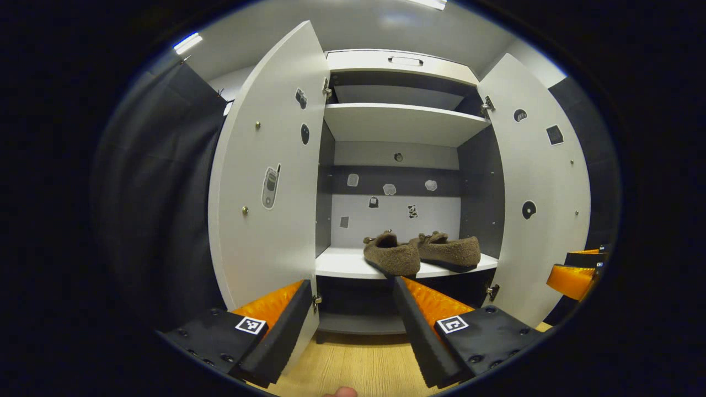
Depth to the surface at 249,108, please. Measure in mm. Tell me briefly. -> In this image, the depth of the surface at 249,108 is roughly 136 mm.
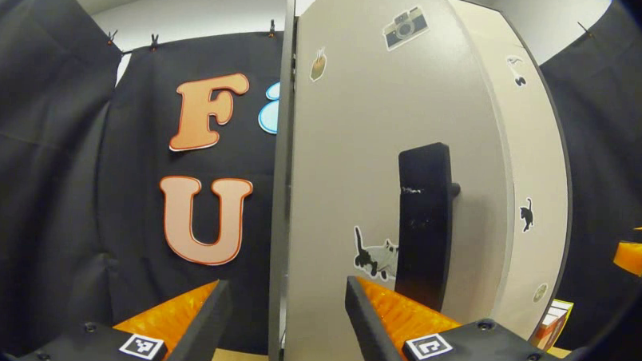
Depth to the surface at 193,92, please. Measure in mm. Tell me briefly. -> In this image, the depth of the surface at 193,92 is roughly 761 mm.
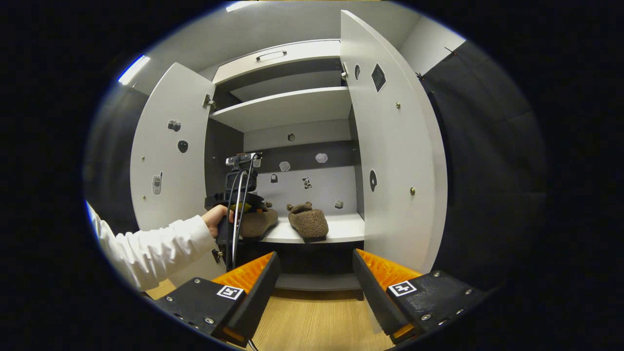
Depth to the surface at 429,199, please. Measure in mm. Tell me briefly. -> In this image, the depth of the surface at 429,199 is roughly 94 mm.
